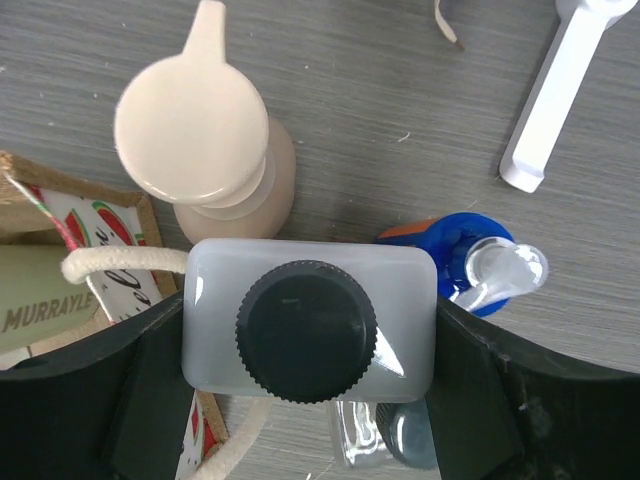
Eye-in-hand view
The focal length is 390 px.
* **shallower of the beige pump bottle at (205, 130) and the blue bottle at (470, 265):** The beige pump bottle.
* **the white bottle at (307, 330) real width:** 1.7 in.
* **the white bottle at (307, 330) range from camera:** 3.8 in.
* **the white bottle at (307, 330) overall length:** 2.9 in.
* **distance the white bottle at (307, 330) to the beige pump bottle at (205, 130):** 2.8 in.
